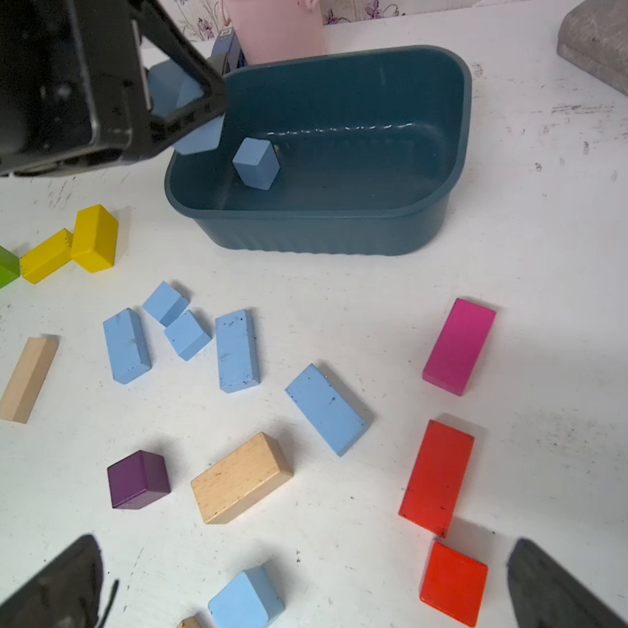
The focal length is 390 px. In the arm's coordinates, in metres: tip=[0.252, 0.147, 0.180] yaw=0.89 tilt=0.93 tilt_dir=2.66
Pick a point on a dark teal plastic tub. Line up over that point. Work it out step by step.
Dark teal plastic tub: at (363, 118)
Spot straight below the gripper: (376, 547)
Offset right in the picture ≈ 0.012 m, after correcting for the viewing angle (in raw pixels, the point is left of the landing spot)
Offset up in the picture ≈ 0.347 m
Picture right, in the arm's axes = (cos(yaw), sin(yaw)) = (cos(0.89), sin(0.89)) = (0.629, 0.777)
Picture up, in the arm's axes = (-sin(yaw), cos(yaw)) = (-0.777, 0.629)
Move = offset right × picture right + offset up × picture up = 0.012 × (0.629, 0.777) + 0.347 × (-0.777, 0.629) = (-0.262, 0.228) m
Target = tip + move = (0.252, 0.147) + (-0.262, 0.228) = (-0.010, 0.375) m
Distance to move = √((-0.262)² + 0.228²) = 0.347 m
Lined up before the move (within 0.02 m)? 0.347 ≥ 0.02, so no
